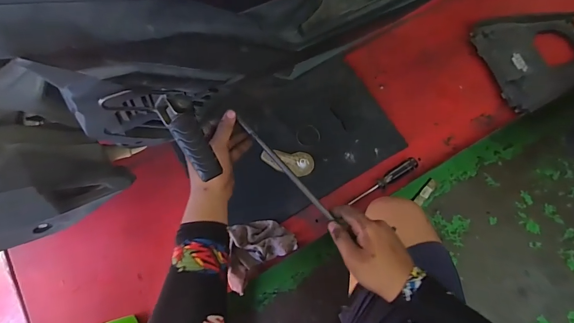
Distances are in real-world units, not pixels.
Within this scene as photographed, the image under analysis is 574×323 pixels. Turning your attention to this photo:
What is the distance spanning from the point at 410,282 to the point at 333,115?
475 millimetres

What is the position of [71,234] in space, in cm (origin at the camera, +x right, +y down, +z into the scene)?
(-45.4, 15.4, 70.5)

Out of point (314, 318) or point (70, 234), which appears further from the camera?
point (314, 318)

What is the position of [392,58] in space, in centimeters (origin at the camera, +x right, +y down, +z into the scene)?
(25.7, -25.2, 81.5)

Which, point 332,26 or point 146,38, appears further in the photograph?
point 332,26

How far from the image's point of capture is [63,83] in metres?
0.369

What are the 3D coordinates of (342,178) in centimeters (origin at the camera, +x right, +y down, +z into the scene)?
(12.6, 3.9, 75.5)

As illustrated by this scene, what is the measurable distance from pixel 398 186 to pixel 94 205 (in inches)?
23.60

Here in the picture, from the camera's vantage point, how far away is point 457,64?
79.6 cm

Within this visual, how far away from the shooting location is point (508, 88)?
2.631 ft

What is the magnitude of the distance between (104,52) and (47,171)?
8.84 inches

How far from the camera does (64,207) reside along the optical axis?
0.440 m

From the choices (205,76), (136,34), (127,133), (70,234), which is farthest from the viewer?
(70,234)

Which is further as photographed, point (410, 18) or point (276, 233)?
point (410, 18)

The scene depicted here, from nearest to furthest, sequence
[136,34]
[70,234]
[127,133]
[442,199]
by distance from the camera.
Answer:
[136,34]
[127,133]
[70,234]
[442,199]

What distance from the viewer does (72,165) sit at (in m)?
0.458

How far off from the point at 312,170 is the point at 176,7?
49.8 cm

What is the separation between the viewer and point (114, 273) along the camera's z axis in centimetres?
71.5

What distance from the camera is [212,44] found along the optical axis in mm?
372

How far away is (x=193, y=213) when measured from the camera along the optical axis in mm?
439

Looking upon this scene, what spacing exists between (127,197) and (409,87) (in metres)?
0.694

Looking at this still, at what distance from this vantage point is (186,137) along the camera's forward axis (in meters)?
0.379

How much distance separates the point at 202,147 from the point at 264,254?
39.2 cm
